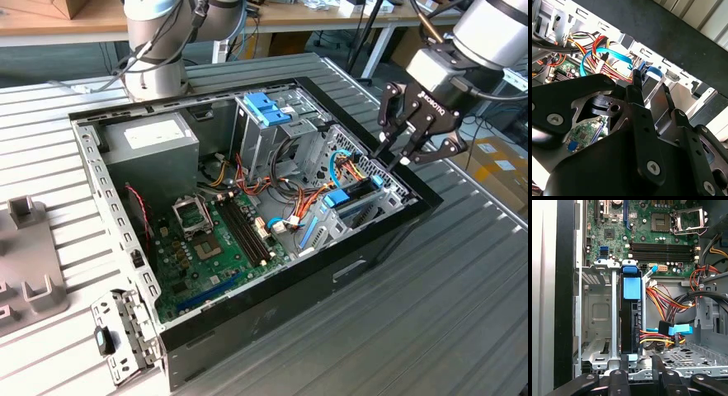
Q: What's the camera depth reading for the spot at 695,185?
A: 66 millimeters
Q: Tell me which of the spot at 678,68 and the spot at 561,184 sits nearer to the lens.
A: the spot at 561,184
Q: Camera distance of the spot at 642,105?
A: 108 millimeters
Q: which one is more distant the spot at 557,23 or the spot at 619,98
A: the spot at 557,23
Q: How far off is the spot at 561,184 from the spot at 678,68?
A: 143 millimeters
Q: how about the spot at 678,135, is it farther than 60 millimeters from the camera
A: yes
